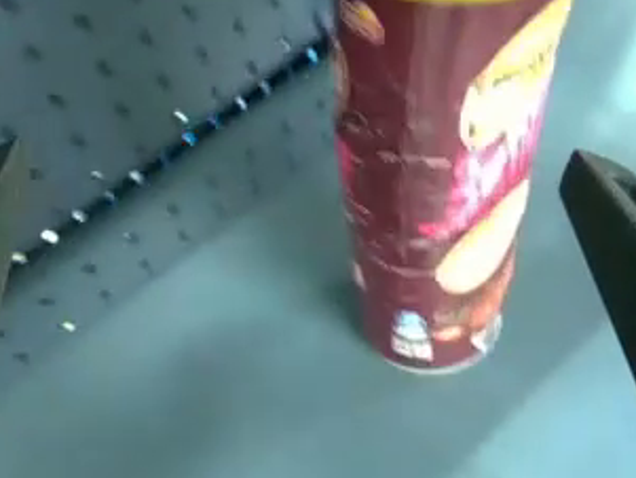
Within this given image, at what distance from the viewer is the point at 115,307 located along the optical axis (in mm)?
365

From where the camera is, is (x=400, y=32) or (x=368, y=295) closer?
(x=400, y=32)

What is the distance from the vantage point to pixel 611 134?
0.396 m

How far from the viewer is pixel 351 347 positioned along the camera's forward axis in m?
0.342

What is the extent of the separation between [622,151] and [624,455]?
0.543 ft

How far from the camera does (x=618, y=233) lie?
0.371 feet

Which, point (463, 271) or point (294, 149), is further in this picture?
point (294, 149)

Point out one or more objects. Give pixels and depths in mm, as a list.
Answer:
- tube (451,125): 201 mm

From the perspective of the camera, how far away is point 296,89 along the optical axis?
0.369 m

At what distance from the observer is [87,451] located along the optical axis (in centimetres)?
32.5

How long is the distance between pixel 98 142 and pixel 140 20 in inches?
2.53

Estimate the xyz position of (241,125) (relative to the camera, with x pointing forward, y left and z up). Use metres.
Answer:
(0.358, 0.041, 0.059)

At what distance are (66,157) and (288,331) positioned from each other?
139mm

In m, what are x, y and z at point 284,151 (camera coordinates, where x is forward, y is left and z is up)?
(0.383, 0.020, 0.049)

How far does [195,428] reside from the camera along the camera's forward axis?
0.326 meters

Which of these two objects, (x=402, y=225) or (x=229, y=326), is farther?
(x=229, y=326)

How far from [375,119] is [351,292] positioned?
0.535 ft

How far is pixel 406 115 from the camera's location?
0.656 feet
